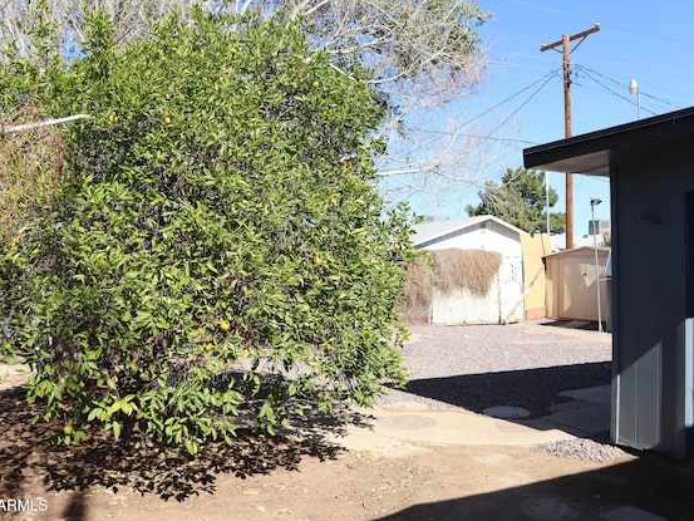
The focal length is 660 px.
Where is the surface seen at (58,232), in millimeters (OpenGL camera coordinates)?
(-1864, 178, -4269)

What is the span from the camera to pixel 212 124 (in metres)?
4.30

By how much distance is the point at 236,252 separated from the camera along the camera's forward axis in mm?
3921

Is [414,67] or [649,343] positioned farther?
[414,67]

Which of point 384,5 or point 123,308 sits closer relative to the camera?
point 123,308

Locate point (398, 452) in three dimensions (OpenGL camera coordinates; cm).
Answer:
(50, -185, -630)

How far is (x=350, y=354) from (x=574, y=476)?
233 centimetres

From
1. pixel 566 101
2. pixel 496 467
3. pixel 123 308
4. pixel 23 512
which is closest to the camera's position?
pixel 123 308

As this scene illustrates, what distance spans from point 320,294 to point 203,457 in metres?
2.26

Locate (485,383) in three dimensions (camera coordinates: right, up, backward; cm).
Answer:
(214, -191, -1014)

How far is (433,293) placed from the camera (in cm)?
1953

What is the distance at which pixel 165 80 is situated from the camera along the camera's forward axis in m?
4.61

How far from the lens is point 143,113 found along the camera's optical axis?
4.42 metres

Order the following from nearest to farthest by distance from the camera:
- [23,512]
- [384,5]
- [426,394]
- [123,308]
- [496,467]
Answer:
[123,308]
[23,512]
[496,467]
[426,394]
[384,5]

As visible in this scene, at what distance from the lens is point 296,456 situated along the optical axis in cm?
608

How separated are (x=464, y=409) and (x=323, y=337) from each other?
430 centimetres

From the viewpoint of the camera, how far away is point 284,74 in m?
5.14

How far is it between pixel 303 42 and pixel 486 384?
647 cm

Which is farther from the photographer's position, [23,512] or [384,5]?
[384,5]

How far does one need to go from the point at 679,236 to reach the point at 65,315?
16.5 ft

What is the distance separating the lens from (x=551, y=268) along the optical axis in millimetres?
20448

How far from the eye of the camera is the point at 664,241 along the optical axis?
5.94 meters

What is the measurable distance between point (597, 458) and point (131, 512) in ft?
13.2
